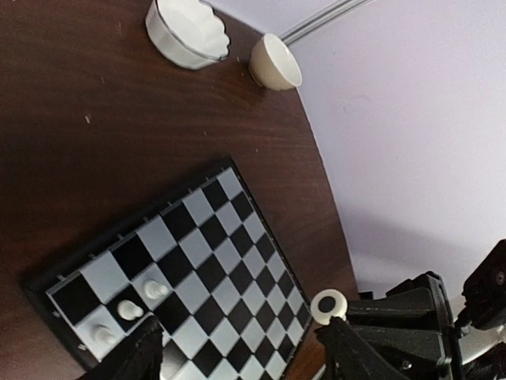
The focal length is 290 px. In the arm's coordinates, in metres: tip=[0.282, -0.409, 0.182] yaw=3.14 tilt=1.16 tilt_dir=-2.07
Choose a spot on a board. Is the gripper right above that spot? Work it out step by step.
Board: at (233, 311)
Spot straight below the gripper: (96, 318)
Error right in the picture ~ 0.148 m
Error up in the picture ~ 0.022 m
Picture right, in the arm's axes = (cos(yaw), sin(yaw)) = (cos(3.14), sin(3.14)) = (-1.000, 0.002)
Picture up, in the arm's axes = (-sin(yaw), cos(yaw)) = (-0.002, -1.000)
Move = error right * picture right + error up * picture up = 0.148 * (-1.000, 0.002) + 0.022 * (-0.002, -1.000) = (-0.148, -0.022) m
Goal = tip + move = (0.282, -0.409) + (-0.148, -0.022) = (0.134, -0.431) m
Distance to move = sqrt((-0.148)**2 + (-0.022)**2) = 0.150 m
Lined up (within 0.02 m)? 0.150 >= 0.02, so no
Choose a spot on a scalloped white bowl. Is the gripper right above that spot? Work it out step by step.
Scalloped white bowl: at (184, 27)
Spot straight below the gripper: (96, 318)
Error right in the picture ~ 0.021 m
Error up in the picture ~ 0.403 m
Picture right, in the arm's axes = (cos(yaw), sin(yaw)) = (cos(3.14), sin(3.14)) = (-1.000, 0.002)
Picture up, in the arm's axes = (-sin(yaw), cos(yaw)) = (-0.002, -1.000)
Move = error right * picture right + error up * picture up = 0.021 * (-1.000, 0.002) + 0.403 * (-0.002, -1.000) = (-0.022, -0.403) m
Goal = tip + move = (0.282, -0.409) + (-0.022, -0.403) = (0.260, -0.812) m
Distance to move = sqrt((-0.022)**2 + (-0.403)**2) = 0.404 m
Lined up (within 0.02 m)? 0.404 >= 0.02, so no
